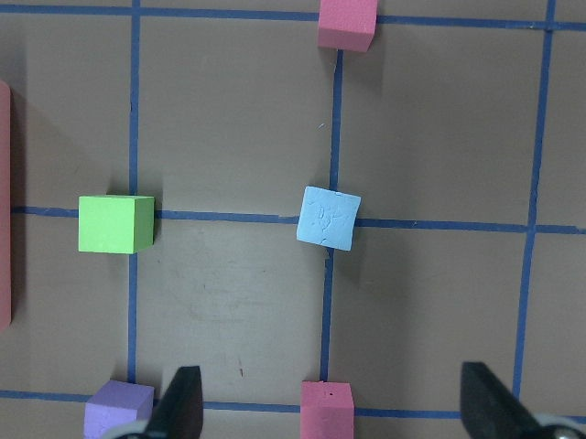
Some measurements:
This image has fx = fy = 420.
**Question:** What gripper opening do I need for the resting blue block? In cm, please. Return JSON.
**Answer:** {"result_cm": 6.1}

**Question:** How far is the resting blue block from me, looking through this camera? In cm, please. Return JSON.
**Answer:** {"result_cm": 46.0}

